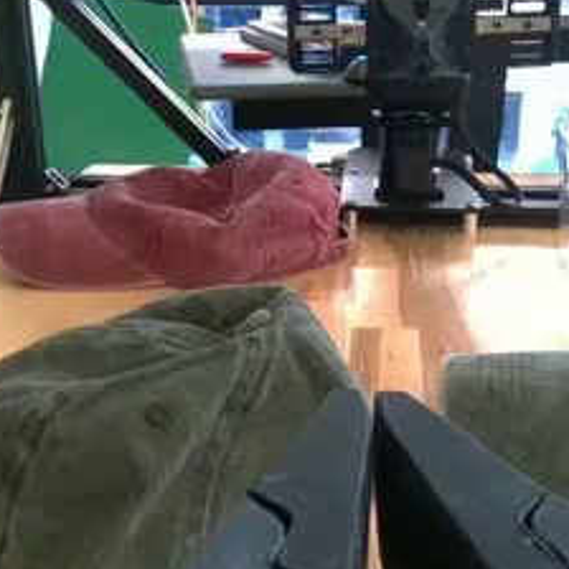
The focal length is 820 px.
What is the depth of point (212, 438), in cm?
31.1
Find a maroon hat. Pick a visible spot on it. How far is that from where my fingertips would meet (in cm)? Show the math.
Where the fingertips would meet: at (376, 423), depth ≈ 10.9 cm
Maroon hat: at (227, 224), depth ≈ 60.4 cm
Ahead = object depth - fingertip depth = 60.4 - 10.9 = 49.5 cm
Right of the fingertips ≈ -6.1 cm
Down from the fingertips ≈ -6.2 cm
Distance = √(ahead² + right² + down²) = √(49.5² + (-6.1)² + (-6.2)²) = 50.3 cm
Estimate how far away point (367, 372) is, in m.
0.512
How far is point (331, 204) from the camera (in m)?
0.652
